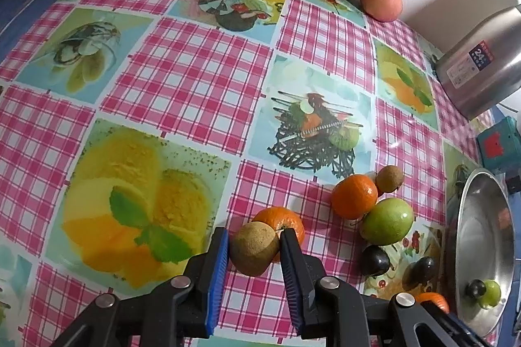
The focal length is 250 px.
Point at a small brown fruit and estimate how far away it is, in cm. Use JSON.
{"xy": [255, 245], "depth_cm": 11.2}
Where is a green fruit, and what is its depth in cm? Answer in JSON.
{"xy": [389, 220], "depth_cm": 16.7}
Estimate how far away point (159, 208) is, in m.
0.164
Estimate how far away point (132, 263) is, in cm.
14.7
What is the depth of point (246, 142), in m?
0.196
